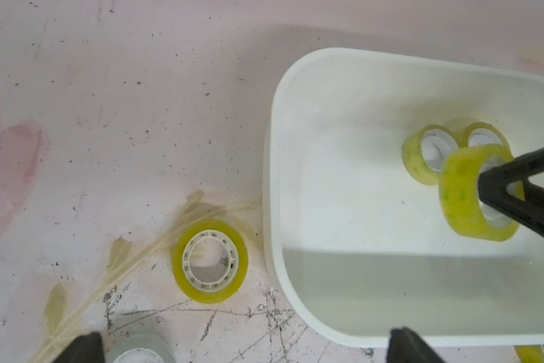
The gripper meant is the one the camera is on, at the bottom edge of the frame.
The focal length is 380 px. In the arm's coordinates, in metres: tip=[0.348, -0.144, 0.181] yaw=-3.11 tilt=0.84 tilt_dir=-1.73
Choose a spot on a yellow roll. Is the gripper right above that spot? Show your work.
Yellow roll: pixel (205, 291)
Where the gripper would land: (195, 315)
Gap right in the image ≈ 0.004 m
Gap up in the image ≈ 0.014 m
Image right, in the arm's axes = (cos(yaw), sin(yaw)) = (cos(-3.11), sin(-3.11)) = (-1.000, -0.032)
Image up, in the arm's axes = (-sin(yaw), cos(yaw)) = (0.032, -1.000)
Move = gap right · image right + gap up · image up = 0.004 · (-1.000, -0.032) + 0.014 · (0.032, -1.000) = (-0.004, -0.014) m
Goal = tip + move = (0.348, -0.144) + (-0.004, -0.014) = (0.344, -0.158) m
Distance to move = √((-0.004)² + (-0.014)²) = 0.015 m
Lined up (within 0.02 m)? 0.015 < 0.02, so yes
